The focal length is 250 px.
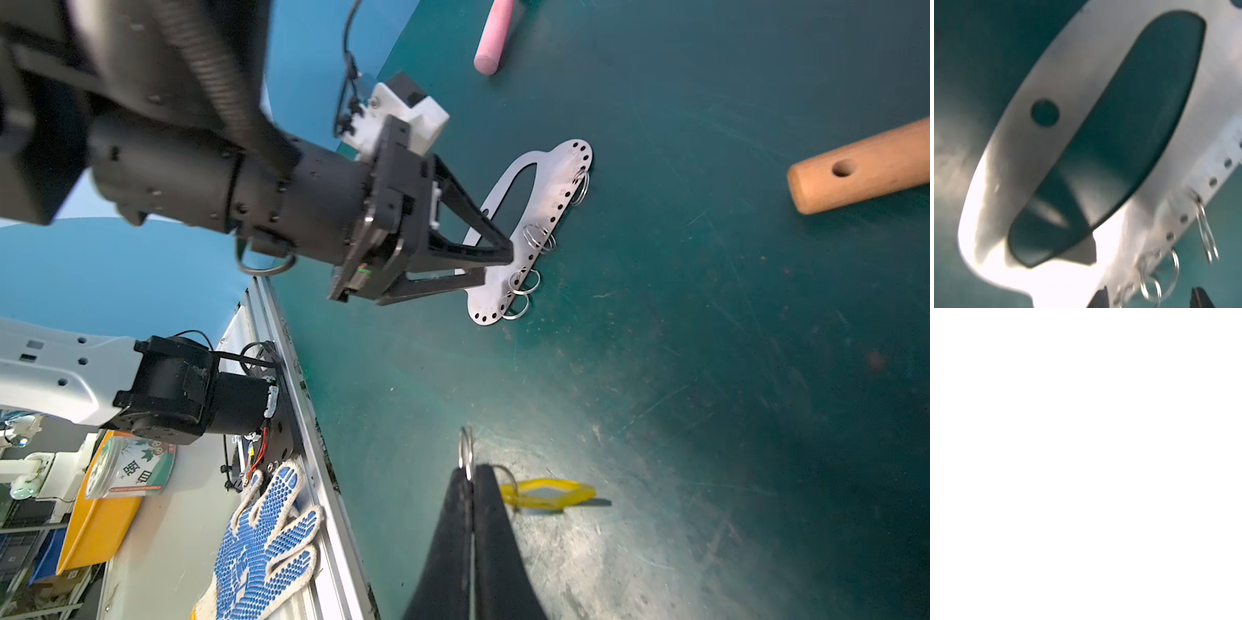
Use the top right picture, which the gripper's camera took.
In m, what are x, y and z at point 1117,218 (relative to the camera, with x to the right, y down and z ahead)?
(0.012, 0.024, 0.098)

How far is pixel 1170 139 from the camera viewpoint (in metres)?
0.087

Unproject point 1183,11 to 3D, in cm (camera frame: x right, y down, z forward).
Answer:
(2.9, -4.1, 7.1)

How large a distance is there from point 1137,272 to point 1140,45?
91mm

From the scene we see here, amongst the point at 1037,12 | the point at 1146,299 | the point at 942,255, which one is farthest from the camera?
the point at 1146,299

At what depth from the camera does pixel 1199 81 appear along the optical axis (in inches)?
3.13

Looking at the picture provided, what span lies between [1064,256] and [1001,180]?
38 mm

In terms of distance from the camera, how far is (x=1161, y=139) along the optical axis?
0.285 feet

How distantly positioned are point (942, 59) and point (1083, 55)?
3.4 cm

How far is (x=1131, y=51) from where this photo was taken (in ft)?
0.243

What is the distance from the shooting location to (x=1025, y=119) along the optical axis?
0.257 feet

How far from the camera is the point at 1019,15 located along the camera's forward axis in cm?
6.8

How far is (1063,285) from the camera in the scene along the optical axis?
106mm

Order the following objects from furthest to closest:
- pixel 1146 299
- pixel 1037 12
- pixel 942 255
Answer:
pixel 1146 299 → pixel 942 255 → pixel 1037 12

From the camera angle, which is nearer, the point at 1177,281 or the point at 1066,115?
the point at 1066,115

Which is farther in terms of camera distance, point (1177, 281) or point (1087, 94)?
point (1177, 281)

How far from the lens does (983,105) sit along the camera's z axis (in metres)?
0.076

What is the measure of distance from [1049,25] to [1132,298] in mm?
114

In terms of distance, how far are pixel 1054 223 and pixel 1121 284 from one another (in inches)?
1.83

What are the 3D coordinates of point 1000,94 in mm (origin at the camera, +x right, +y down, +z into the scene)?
(-22, -15, 75)

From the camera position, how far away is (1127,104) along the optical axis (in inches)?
3.17

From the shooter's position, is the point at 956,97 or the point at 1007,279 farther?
the point at 1007,279

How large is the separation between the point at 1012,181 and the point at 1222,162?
0.080 metres
